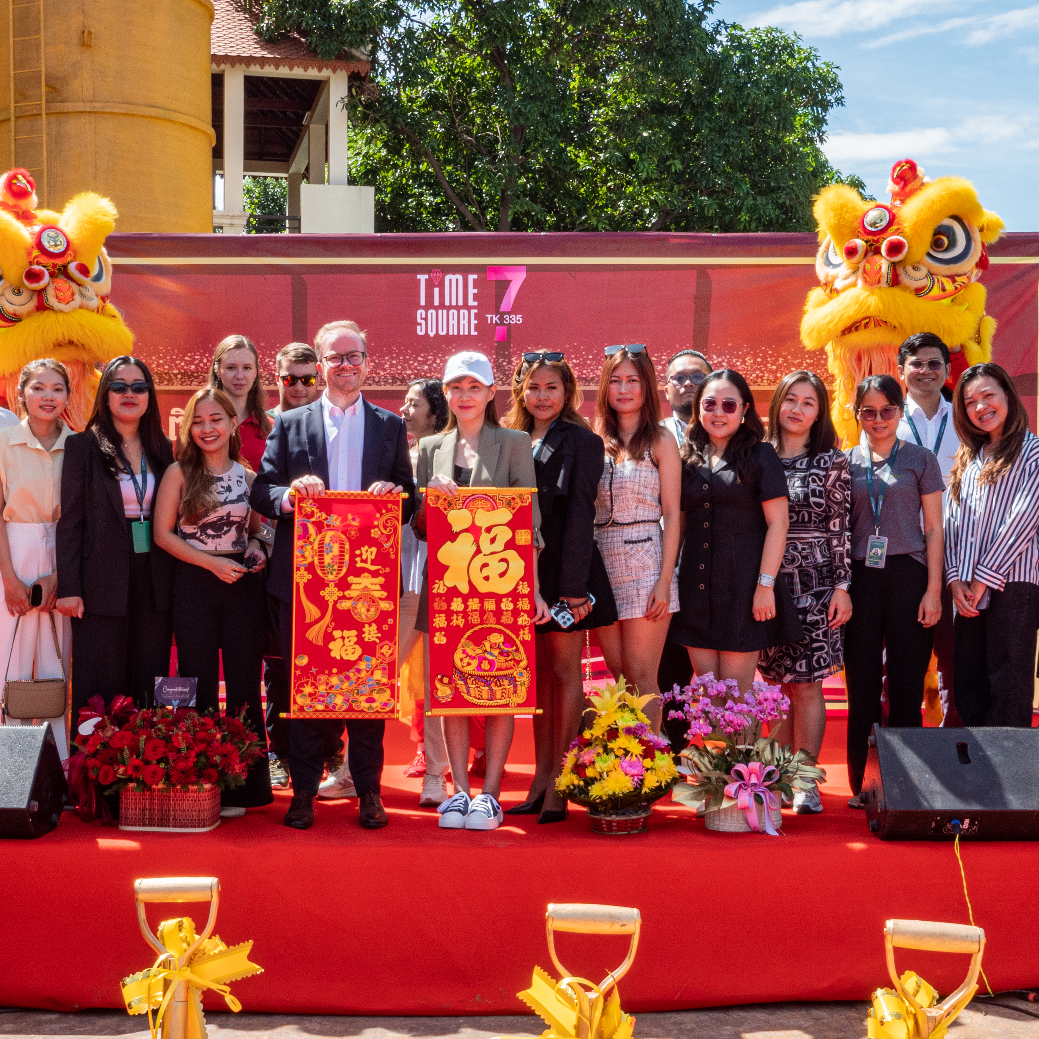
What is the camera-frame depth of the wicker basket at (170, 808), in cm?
354.9
